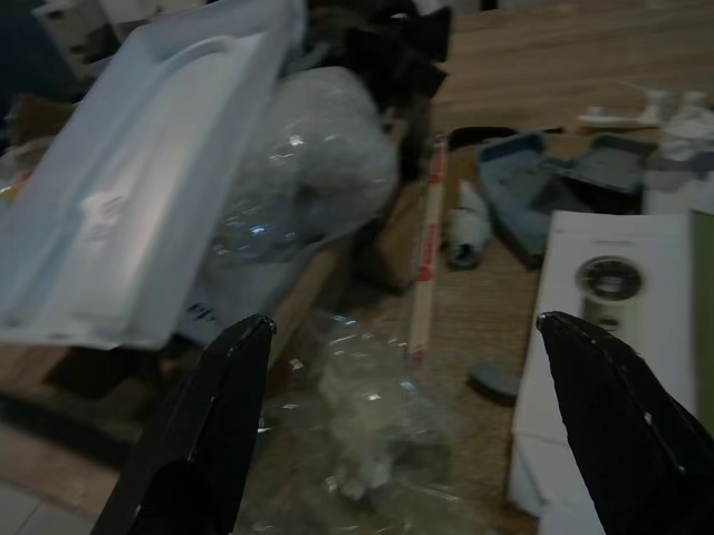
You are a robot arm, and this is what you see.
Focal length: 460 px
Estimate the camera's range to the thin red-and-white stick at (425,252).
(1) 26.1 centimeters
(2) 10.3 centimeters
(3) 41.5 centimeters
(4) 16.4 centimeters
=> (1)
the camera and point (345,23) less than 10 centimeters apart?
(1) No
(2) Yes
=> (1)
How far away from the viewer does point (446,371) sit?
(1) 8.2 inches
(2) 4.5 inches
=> (1)
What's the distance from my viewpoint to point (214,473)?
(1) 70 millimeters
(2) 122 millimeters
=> (1)
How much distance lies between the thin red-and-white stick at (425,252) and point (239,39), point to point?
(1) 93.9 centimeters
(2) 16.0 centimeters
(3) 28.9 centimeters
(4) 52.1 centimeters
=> (2)
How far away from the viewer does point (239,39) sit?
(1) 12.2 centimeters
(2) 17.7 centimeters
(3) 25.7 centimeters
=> (3)
